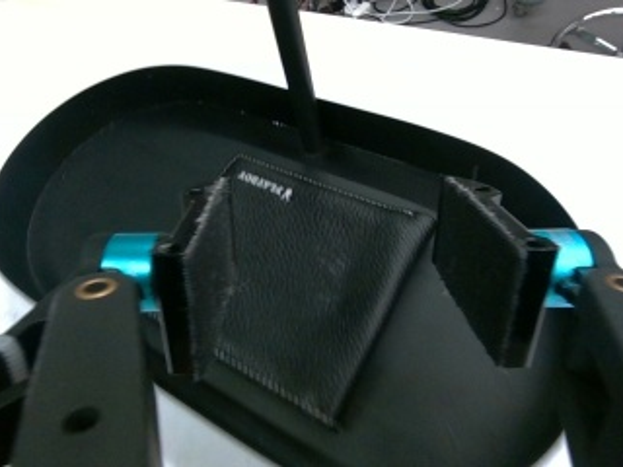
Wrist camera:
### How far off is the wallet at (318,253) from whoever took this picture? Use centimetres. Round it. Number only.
18

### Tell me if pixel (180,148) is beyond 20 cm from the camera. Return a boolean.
true

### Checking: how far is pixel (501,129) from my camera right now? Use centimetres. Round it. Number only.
23

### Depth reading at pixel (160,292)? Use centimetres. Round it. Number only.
8

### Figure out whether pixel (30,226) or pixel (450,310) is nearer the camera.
pixel (450,310)

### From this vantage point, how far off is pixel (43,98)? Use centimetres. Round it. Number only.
30

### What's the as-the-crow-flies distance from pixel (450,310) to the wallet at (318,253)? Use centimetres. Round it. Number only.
6

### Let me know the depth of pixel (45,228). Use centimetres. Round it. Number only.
24

